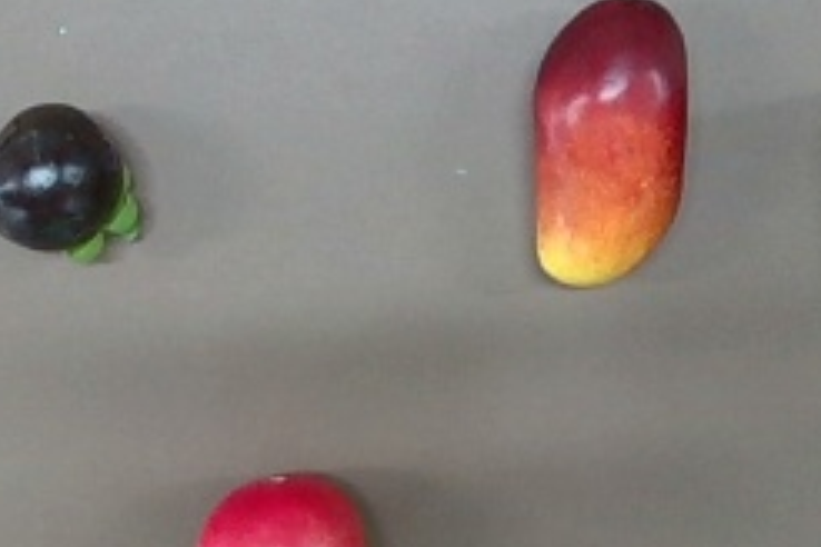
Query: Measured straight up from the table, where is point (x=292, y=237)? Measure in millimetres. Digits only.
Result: 0
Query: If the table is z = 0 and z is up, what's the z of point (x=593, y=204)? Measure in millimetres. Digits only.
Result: 53
